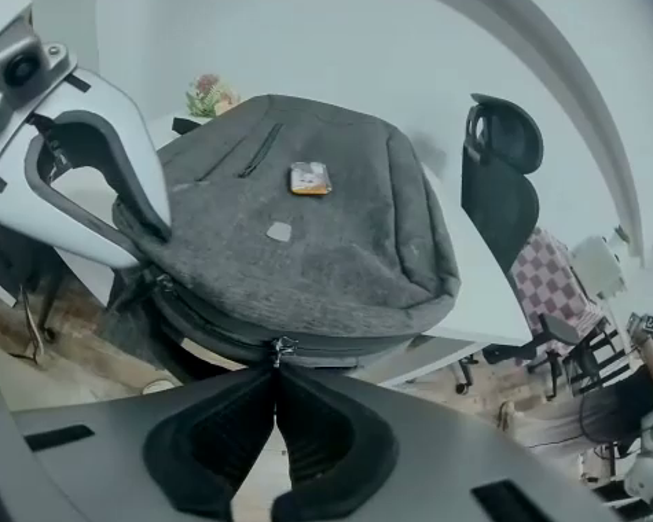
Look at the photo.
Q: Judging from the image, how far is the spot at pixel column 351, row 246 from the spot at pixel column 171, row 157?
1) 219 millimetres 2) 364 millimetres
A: 1
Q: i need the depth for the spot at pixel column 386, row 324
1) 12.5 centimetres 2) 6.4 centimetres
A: 1
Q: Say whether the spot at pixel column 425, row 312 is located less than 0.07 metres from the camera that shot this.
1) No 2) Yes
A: 1
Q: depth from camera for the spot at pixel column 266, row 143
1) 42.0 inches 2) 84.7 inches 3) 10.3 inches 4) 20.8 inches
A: 3
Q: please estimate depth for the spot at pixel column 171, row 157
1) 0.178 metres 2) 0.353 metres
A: 1
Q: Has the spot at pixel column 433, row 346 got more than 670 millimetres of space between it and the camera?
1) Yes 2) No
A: 2
